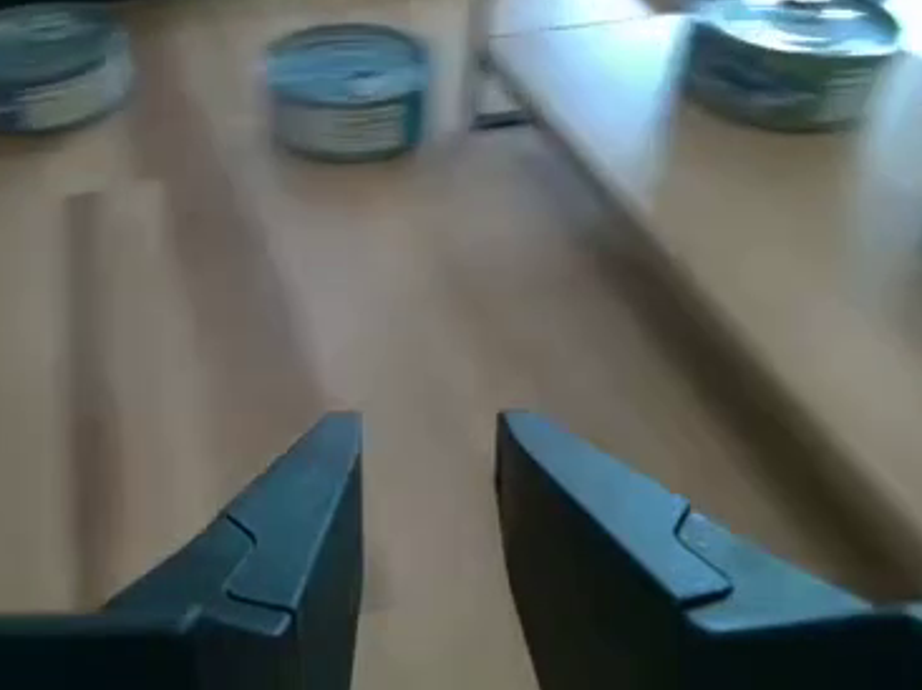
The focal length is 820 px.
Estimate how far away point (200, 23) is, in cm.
51.2
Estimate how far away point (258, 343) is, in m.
0.306
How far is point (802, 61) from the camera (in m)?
0.318
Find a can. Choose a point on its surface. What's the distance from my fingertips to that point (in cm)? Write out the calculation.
Where the fingertips would meet: at (444, 443), depth: about 10.9 cm
Can: at (351, 71), depth: about 40.0 cm
Forward = object depth - fingertip depth = 40.0 - 10.9 = 29.1 cm
Right of the fingertips: about -1.7 cm
Down from the fingertips: about -13.2 cm
Distance = sqrt(forward^2 + right^2 + down^2) = sqrt(29.1^2 + (-1.7)^2 + (-13.2)^2) = 32.0 cm
